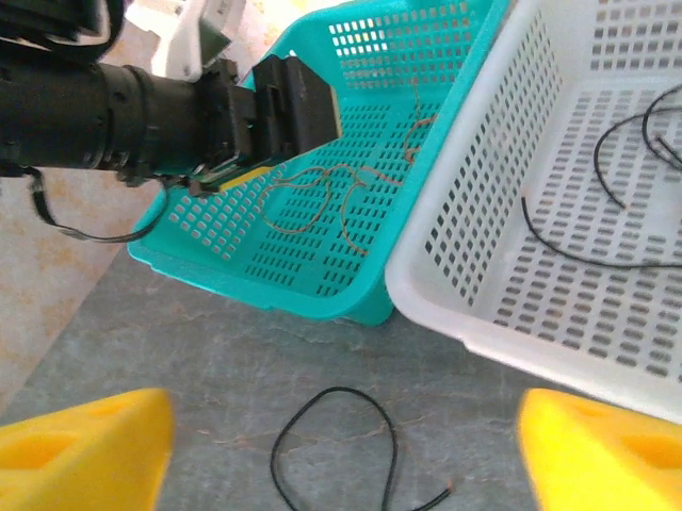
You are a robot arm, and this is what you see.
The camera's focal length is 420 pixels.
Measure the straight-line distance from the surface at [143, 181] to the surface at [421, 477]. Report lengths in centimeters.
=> roughly 25.6 centimetres
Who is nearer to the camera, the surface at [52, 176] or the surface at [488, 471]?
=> the surface at [488, 471]
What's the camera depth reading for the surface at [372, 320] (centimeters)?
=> roughly 32.5 centimetres
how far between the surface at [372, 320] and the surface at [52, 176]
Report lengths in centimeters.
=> roughly 50.0 centimetres
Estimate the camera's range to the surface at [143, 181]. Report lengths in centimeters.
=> roughly 23.5 centimetres
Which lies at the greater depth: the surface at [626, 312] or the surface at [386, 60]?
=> the surface at [386, 60]
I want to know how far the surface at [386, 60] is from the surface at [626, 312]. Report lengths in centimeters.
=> roughly 35.6 centimetres
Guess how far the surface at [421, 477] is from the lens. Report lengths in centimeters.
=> roughly 27.6 centimetres
